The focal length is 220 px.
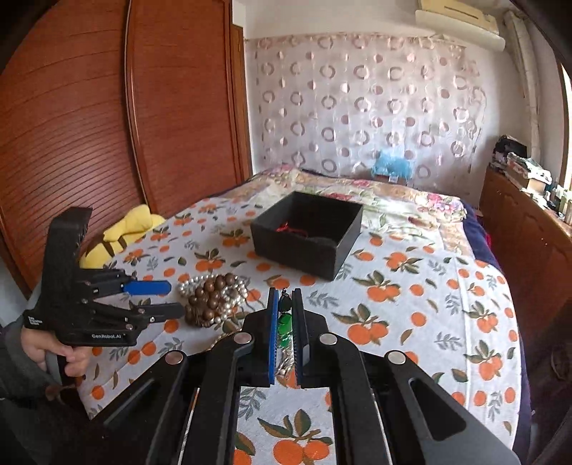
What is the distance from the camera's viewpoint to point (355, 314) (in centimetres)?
23.3

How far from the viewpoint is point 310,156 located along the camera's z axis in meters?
2.128

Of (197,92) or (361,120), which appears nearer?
(197,92)

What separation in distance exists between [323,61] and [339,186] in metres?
1.341

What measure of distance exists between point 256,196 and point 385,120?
145.0 centimetres

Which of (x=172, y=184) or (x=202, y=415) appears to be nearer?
(x=202, y=415)

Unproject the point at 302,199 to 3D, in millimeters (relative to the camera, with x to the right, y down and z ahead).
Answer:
(31, -74, 382)

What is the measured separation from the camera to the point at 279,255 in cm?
30.6

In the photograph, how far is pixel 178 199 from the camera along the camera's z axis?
3.426ft

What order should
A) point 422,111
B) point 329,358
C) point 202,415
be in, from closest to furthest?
point 202,415 → point 329,358 → point 422,111

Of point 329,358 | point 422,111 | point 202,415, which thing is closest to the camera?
point 202,415

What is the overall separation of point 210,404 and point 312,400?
0.153 m

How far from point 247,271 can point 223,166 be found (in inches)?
46.02

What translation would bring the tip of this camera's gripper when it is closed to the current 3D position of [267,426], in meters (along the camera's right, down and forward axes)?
(-0.016, 0.122, 0.009)

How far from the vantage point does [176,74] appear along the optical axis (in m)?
0.757

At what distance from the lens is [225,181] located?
53.22 inches

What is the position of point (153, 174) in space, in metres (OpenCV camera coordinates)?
(-0.609, -0.312, 0.855)

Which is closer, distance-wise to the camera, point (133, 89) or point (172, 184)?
point (133, 89)

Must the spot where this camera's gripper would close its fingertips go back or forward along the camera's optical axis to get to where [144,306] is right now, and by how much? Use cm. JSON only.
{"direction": "forward", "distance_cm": 4.1}

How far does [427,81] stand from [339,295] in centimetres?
210.9

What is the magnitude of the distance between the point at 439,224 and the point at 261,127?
1994mm

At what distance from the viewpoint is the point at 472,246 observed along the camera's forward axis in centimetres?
75.4

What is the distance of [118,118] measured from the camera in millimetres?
612

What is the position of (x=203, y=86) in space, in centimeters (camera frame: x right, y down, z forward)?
(-45.4, -86.1, 94.2)

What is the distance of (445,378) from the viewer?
0.145m

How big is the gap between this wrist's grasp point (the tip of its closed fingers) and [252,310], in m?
0.134

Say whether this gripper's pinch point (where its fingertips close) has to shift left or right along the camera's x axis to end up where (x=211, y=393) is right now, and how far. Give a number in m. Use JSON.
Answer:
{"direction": "left", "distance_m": 0.023}
